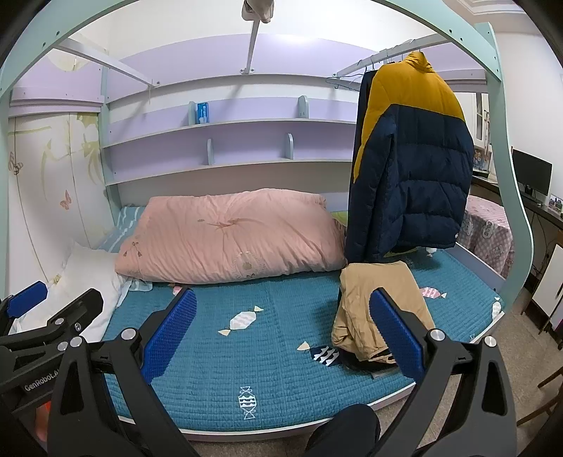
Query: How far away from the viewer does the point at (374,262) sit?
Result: roughly 0.678 meters
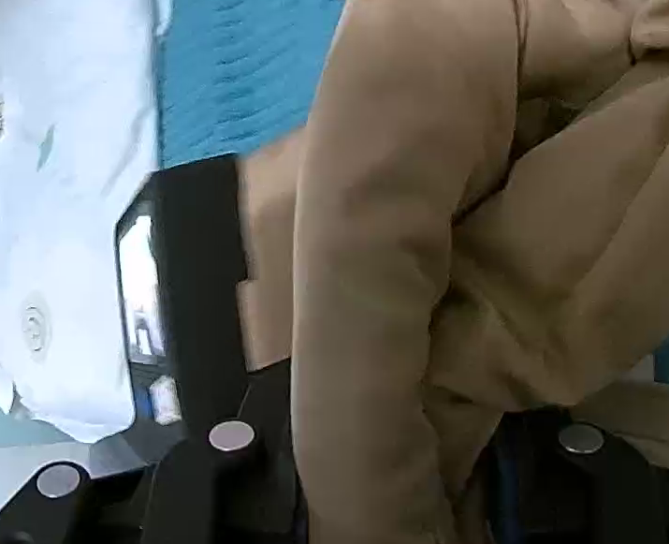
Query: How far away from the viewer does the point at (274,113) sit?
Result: roughly 0.417 meters
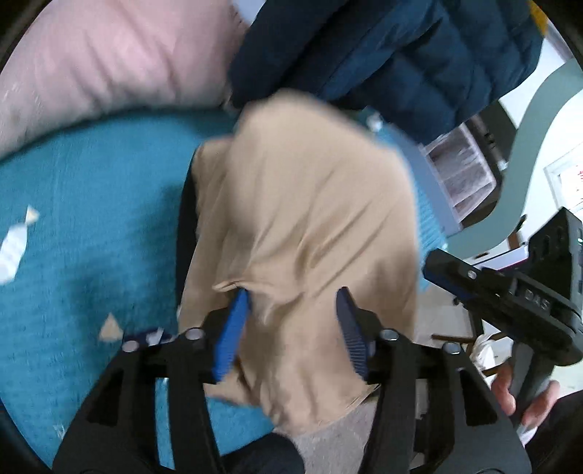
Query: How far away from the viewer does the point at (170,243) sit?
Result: roughly 0.251 meters
